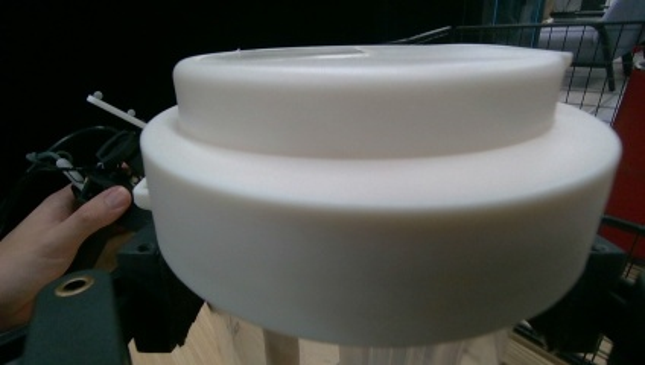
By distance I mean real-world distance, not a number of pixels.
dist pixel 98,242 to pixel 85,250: 12 mm
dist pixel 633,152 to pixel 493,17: 1402 mm
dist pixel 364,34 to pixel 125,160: 1424 mm
